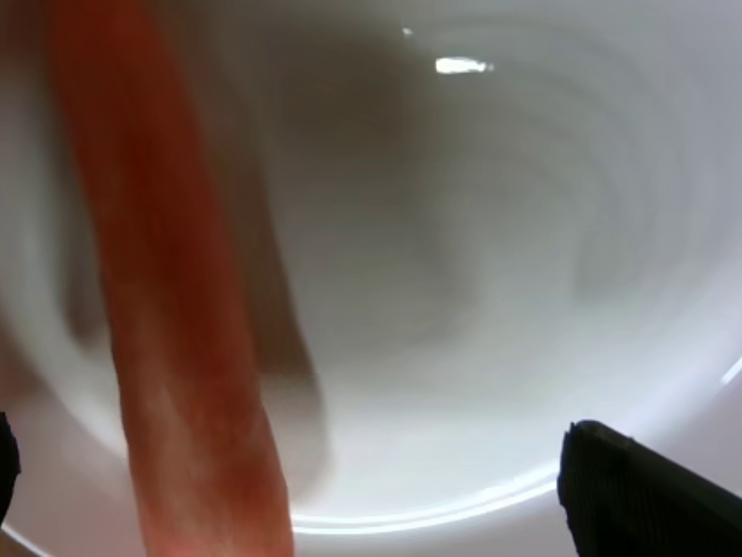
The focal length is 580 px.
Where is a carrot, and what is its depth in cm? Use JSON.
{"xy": [211, 492], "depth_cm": 10.0}
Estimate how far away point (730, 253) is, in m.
0.118
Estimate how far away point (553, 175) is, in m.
0.107
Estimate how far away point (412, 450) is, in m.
0.141
